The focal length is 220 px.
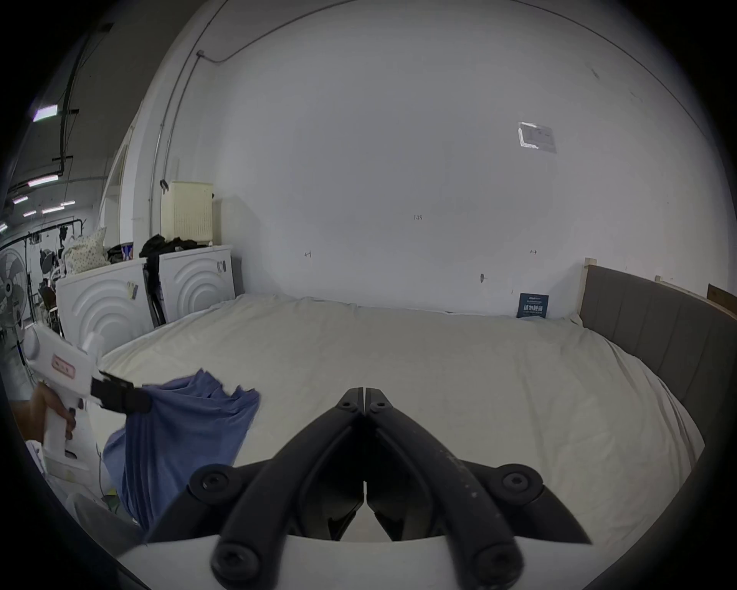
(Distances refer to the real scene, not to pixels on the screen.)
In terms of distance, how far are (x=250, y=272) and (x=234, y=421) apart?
135.0 cm

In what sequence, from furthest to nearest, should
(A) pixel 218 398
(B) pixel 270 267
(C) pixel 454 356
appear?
(B) pixel 270 267 → (C) pixel 454 356 → (A) pixel 218 398

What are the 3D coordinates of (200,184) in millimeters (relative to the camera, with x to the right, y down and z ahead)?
(-1241, -825, 1160)

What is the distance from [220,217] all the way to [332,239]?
1.106 m

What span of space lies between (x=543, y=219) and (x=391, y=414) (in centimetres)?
122.4

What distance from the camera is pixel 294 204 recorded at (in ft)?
4.037

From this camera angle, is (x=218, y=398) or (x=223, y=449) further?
(x=218, y=398)

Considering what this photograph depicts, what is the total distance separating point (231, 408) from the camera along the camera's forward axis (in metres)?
0.377

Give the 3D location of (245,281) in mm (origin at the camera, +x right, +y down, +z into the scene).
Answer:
(-945, -107, 1509)

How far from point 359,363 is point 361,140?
1.132 metres

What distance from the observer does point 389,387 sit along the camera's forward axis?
0.483 m

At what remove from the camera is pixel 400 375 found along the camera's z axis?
0.534 metres

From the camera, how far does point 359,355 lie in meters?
0.633

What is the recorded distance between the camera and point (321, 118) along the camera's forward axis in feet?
3.388

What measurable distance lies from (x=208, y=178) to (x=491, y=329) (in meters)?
2.380

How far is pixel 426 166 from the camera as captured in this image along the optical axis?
956 mm

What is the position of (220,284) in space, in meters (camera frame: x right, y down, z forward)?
(-1.009, -0.079, 1.263)

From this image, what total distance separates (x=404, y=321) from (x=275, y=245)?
3.246ft

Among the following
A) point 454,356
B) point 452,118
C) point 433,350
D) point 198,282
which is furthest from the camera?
point 198,282

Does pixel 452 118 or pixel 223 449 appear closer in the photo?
pixel 223 449

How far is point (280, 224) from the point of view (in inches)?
50.91

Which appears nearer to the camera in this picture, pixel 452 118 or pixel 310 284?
pixel 452 118

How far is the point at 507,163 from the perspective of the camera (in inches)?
32.16
